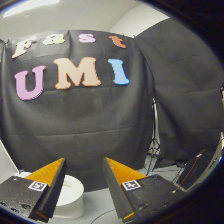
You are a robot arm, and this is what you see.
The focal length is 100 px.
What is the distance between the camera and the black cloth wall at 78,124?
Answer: 67.5 cm
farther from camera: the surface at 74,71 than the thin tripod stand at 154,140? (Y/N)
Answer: N
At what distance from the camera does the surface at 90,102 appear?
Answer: 72.4 cm
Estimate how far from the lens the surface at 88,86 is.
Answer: 72.5 cm
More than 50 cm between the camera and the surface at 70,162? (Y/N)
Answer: Y
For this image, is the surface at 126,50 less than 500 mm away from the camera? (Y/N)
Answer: N
